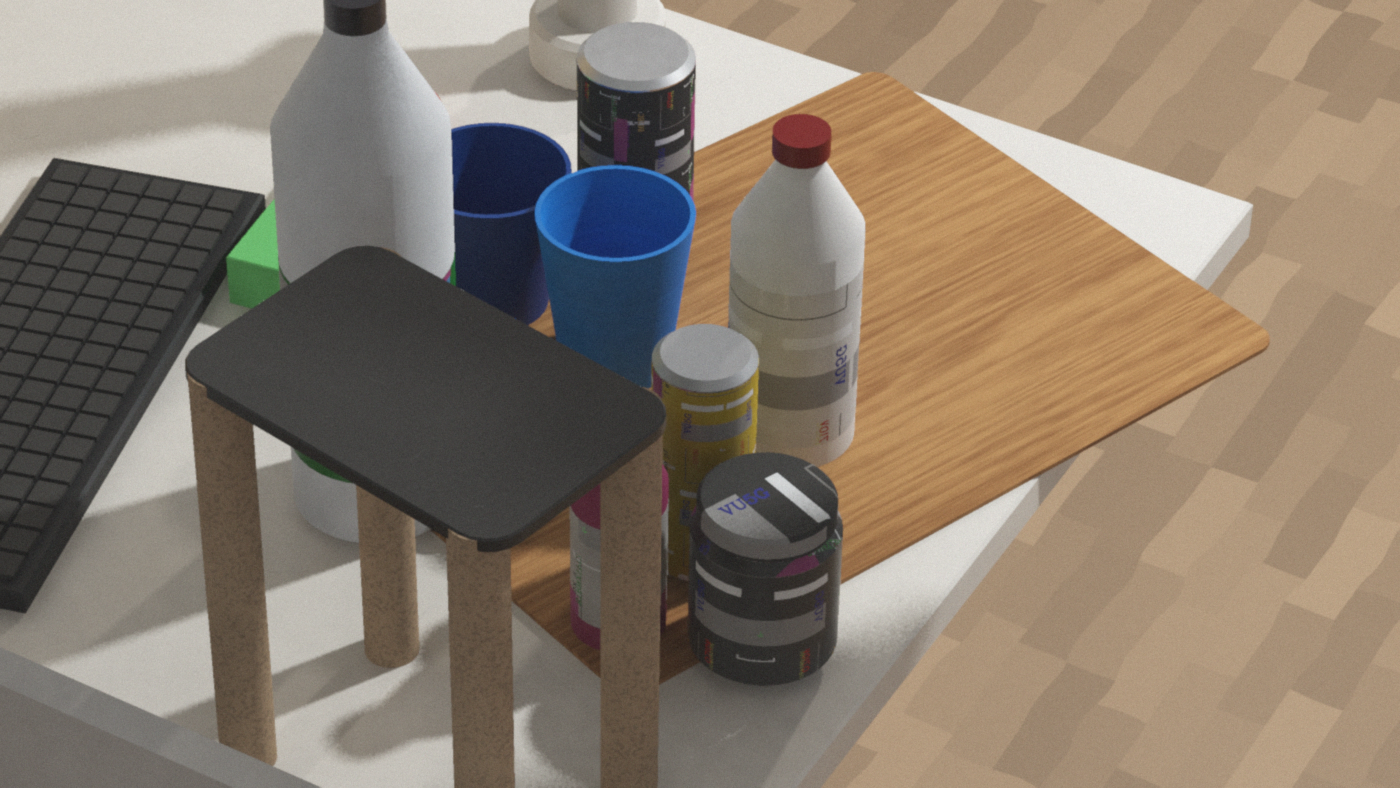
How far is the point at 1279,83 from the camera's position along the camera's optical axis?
363.7cm

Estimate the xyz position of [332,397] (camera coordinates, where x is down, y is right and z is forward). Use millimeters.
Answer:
(2, -163, 1710)

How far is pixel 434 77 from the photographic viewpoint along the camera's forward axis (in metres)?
2.332

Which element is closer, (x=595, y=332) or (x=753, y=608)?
(x=753, y=608)

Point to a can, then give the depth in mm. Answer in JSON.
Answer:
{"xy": [637, 101], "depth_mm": 2117}

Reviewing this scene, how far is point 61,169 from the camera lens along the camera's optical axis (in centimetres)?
222.4

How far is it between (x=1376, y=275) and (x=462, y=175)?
4.784 feet

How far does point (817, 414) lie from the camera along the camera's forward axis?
2.028 metres

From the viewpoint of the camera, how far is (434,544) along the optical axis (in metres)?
2.003

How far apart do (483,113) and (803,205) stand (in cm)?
39.7

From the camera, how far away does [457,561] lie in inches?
64.99

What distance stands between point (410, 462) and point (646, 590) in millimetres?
147

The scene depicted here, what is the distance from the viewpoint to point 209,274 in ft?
7.067

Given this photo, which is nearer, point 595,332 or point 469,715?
point 469,715

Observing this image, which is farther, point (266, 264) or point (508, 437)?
point (266, 264)

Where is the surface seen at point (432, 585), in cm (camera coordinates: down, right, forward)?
(9.8, -13.7, 197.8)

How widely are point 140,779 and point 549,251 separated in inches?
16.71

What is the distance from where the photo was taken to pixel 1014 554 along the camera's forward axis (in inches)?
122.54

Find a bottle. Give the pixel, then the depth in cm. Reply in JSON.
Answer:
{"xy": [800, 294], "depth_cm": 197.5}
